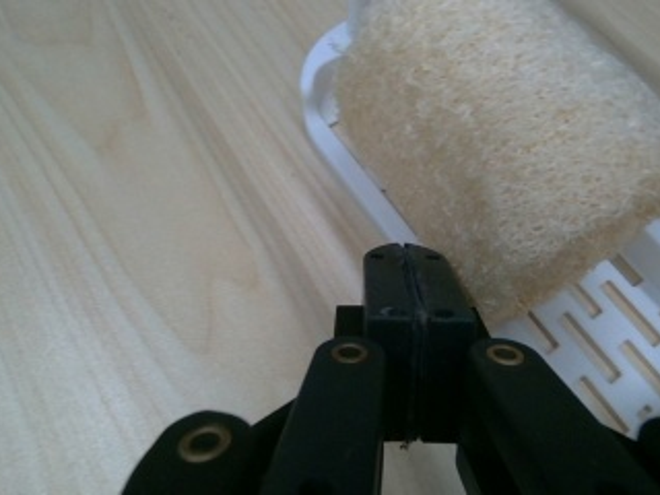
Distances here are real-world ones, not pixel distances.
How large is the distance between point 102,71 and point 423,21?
13.1cm

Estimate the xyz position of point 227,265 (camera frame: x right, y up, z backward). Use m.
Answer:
(-0.031, -0.005, -0.141)

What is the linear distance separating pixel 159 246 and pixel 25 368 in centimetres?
4.9

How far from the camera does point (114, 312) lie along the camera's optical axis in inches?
5.36

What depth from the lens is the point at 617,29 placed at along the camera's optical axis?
0.580 feet

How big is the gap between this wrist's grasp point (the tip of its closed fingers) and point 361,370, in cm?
4.9

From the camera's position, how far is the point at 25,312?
137 millimetres

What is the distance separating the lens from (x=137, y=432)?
0.123 meters

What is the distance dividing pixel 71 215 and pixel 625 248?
0.176 meters

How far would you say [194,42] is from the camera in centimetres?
17.9

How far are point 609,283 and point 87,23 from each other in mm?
215

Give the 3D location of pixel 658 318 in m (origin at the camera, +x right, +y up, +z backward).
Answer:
(0.097, -0.021, -0.126)

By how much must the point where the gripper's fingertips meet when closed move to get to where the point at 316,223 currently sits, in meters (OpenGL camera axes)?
(-0.020, 0.014, -0.034)

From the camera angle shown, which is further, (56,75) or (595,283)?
(56,75)

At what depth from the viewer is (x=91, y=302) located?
5.42 inches

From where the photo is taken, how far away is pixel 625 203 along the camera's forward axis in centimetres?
8.3

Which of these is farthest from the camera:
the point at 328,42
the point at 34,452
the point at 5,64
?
the point at 5,64

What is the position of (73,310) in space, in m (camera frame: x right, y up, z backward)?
(-0.076, -0.019, -0.137)

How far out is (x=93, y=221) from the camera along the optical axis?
0.487 ft

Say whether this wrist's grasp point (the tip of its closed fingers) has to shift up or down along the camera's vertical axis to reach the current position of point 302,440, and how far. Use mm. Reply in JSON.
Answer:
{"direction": "down", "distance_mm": 16}

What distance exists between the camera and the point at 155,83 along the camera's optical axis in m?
0.171

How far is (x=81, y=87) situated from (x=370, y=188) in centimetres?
11.6

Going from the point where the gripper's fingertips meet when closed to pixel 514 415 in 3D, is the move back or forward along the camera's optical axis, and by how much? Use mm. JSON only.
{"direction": "back", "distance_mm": 56}

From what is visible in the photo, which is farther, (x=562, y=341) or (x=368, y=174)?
(x=368, y=174)

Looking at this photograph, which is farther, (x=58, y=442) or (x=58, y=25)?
(x=58, y=25)

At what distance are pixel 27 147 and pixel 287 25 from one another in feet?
0.346

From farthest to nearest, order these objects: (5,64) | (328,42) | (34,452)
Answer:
(5,64) → (328,42) → (34,452)
